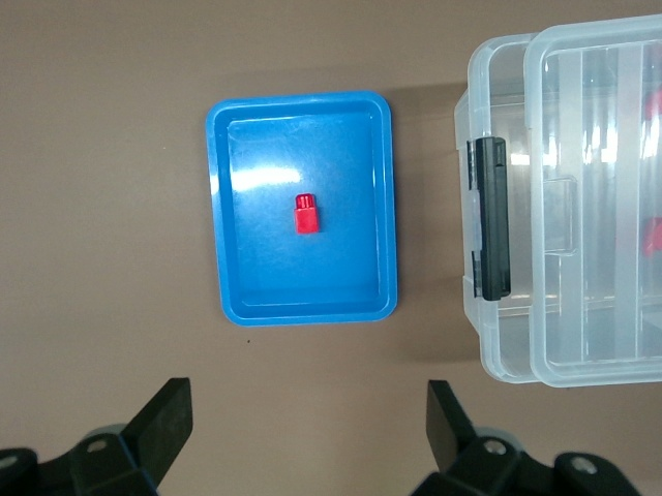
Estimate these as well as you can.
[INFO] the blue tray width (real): 26.4 cm.
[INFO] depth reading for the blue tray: 59.8 cm.
